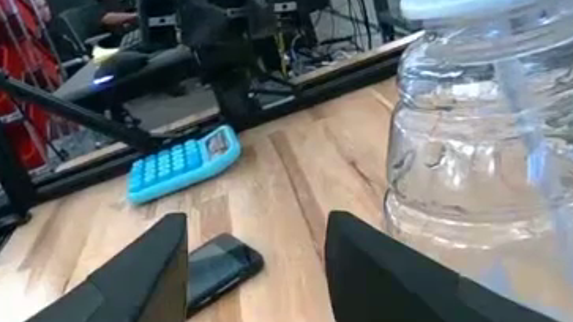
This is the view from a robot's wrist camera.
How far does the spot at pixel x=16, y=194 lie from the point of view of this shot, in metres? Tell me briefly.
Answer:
About 0.730 meters.
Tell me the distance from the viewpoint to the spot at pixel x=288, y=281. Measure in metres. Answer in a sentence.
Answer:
I'd say 0.398 meters.
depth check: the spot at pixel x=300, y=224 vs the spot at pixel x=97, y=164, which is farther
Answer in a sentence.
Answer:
The more distant is the spot at pixel x=97, y=164.
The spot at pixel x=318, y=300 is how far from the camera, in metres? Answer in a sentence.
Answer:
The camera is 0.369 meters from the spot at pixel x=318, y=300.
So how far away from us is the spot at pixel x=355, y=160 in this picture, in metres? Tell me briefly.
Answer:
Approximately 0.544 meters.
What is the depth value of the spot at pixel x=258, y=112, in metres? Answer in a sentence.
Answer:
I'd say 0.724 meters.
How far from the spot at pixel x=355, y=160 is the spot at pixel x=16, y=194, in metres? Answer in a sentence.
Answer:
The distance is about 0.517 meters.
